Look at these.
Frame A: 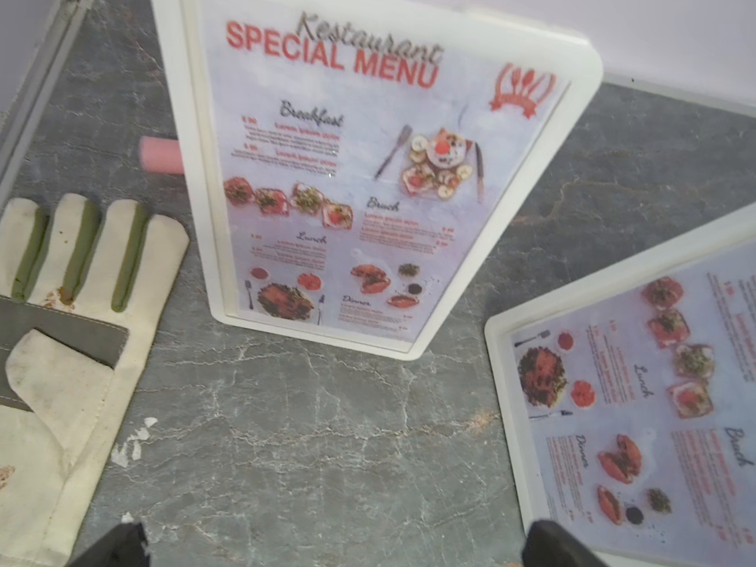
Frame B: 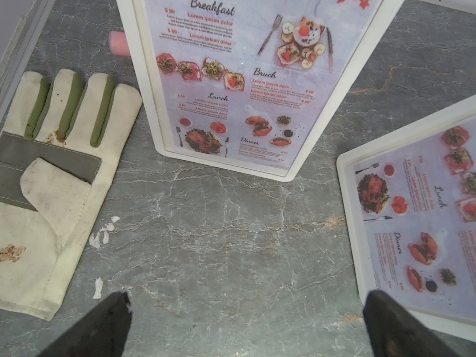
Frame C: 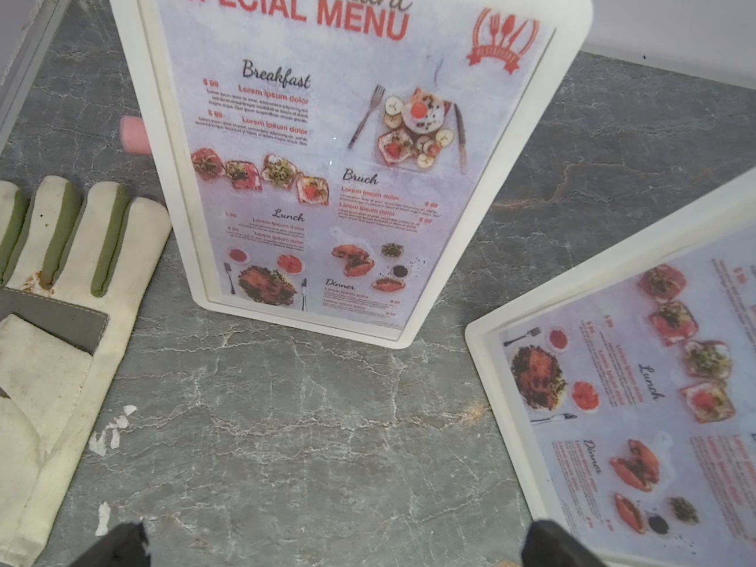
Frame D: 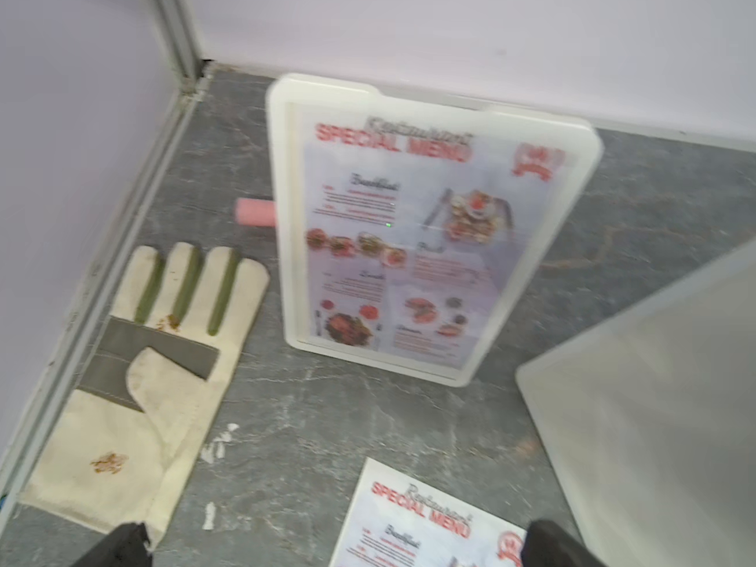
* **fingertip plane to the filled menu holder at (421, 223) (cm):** 18
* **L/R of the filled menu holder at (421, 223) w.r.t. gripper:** right
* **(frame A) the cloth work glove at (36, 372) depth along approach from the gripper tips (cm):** 18
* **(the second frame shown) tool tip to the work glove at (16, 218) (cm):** 30
